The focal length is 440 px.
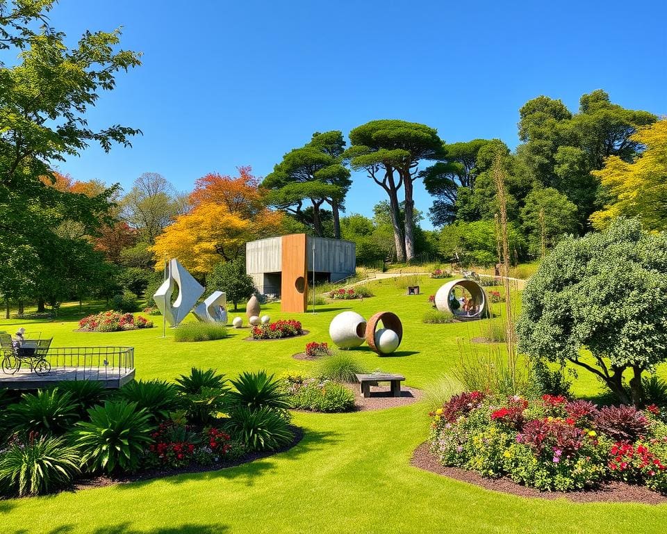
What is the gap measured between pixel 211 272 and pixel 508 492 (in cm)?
3648

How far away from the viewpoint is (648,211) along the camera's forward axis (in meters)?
24.1

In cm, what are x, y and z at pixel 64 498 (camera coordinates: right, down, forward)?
(-320, 276, 527)

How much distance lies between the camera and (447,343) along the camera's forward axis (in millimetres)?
15453

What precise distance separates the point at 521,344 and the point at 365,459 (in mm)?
2786

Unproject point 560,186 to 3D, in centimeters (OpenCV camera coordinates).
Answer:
(2142, -758, 4181)

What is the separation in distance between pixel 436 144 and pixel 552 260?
41.4m

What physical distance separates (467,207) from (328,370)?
132 ft

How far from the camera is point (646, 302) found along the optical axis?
5.41 meters

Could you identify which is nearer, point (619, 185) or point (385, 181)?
point (619, 185)

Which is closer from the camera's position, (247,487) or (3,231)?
(247,487)

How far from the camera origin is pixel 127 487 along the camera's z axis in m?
5.58

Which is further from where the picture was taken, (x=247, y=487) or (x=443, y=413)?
(x=443, y=413)

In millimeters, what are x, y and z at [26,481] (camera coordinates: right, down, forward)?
(-3799, 2655, 5484)

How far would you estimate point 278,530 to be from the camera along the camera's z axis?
4.33 m

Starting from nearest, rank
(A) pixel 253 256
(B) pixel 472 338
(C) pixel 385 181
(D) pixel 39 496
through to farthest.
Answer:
(D) pixel 39 496 → (B) pixel 472 338 → (A) pixel 253 256 → (C) pixel 385 181

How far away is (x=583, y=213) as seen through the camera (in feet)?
132

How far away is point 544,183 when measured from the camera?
144 ft

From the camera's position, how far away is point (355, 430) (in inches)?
305

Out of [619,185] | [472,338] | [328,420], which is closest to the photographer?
[328,420]

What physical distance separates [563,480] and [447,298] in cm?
1566

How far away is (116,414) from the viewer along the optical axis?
607cm

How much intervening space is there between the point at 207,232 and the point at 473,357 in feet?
105
